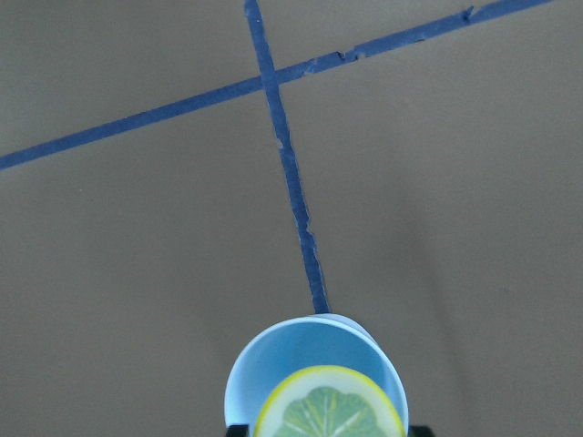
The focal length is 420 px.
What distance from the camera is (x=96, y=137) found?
0.980 feet

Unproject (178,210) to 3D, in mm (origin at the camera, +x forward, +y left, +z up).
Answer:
(283, 76, 4)

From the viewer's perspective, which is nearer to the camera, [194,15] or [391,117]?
[391,117]

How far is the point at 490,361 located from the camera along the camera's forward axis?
241 mm

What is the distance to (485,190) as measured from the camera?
0.813 ft

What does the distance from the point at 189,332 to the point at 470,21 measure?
0.264 meters

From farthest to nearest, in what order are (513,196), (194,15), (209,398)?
(194,15) → (209,398) → (513,196)

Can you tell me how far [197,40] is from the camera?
290mm

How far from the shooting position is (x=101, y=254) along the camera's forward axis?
292 millimetres

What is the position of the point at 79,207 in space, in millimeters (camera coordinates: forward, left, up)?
(297, 150, 7)

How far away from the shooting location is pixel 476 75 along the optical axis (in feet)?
0.832

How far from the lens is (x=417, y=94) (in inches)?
10.21

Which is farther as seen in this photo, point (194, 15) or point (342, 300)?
point (194, 15)

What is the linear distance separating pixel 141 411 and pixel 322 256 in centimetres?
15.8

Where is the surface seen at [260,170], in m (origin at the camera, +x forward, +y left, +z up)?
(0.274, 0.021, 0.030)

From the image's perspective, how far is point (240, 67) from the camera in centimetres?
28.2

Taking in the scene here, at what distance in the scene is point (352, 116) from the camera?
0.266 m

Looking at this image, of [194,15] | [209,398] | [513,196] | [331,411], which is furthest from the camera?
[194,15]

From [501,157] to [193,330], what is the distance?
0.219 metres

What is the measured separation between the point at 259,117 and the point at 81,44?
14.9cm

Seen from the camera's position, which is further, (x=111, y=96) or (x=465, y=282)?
(x=111, y=96)

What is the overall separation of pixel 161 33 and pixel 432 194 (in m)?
0.214

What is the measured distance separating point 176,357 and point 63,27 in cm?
25.3
